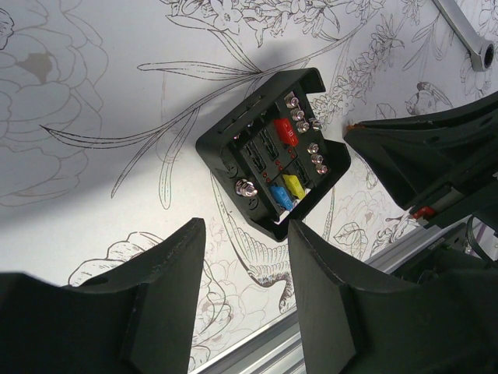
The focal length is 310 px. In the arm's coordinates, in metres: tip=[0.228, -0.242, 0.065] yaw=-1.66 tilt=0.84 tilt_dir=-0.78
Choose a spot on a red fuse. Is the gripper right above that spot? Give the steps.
Red fuse: pixel (288, 136)
Where the gripper would land: (185, 195)
Gap right in the picture: about 0.056 m
Gap up in the picture: about 0.037 m
Picture right, in the arm's axes = (cos(yaw), sin(yaw)) = (cos(-1.66), sin(-1.66)) = (-0.089, -0.996)
Picture up, in the arm's axes = (-sin(yaw), cos(yaw)) = (0.996, -0.089)
Move = gap right * picture right + gap up * picture up = 0.056 * (-0.089, -0.996) + 0.037 * (0.996, -0.089) = (0.032, -0.059) m
Target = tip + move = (0.228, -0.242) + (0.032, -0.059) = (0.260, -0.301) m
Length of the move = sqrt(0.032^2 + (-0.059)^2) = 0.067 m
Lined up (within 0.02 m)? 0.067 >= 0.02, so no
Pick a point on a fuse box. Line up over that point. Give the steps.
Fuse box: pixel (268, 155)
Where the gripper would land: (185, 195)
Gap right in the picture: about 0.048 m
Gap up in the picture: about 0.025 m
Picture right, in the arm's axes = (cos(yaw), sin(yaw)) = (cos(-1.66), sin(-1.66)) = (-0.089, -0.996)
Picture up, in the arm's axes = (-sin(yaw), cos(yaw)) = (0.996, -0.089)
Move = gap right * picture right + gap up * picture up = 0.048 * (-0.089, -0.996) + 0.025 * (0.996, -0.089) = (0.021, -0.050) m
Target = tip + move = (0.228, -0.242) + (0.021, -0.050) = (0.249, -0.292) m
Length of the move = sqrt(0.021^2 + (-0.050)^2) = 0.054 m
Lined up before moving (within 0.02 m)? 0.054 >= 0.02, so no
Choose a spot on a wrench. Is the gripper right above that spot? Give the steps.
Wrench: pixel (481, 48)
Where the gripper would land: (185, 195)
Gap right in the picture: about 0.388 m
Gap up in the picture: about 0.121 m
Picture right, in the arm's axes = (cos(yaw), sin(yaw)) = (cos(-1.66), sin(-1.66)) = (-0.089, -0.996)
Picture up, in the arm's axes = (-sin(yaw), cos(yaw)) = (0.996, -0.089)
Move = gap right * picture right + gap up * picture up = 0.388 * (-0.089, -0.996) + 0.121 * (0.996, -0.089) = (0.086, -0.397) m
Target = tip + move = (0.228, -0.242) + (0.086, -0.397) = (0.314, -0.639) m
Length of the move = sqrt(0.086^2 + (-0.397)^2) = 0.406 m
Lined up (within 0.02 m)? 0.406 >= 0.02, so no
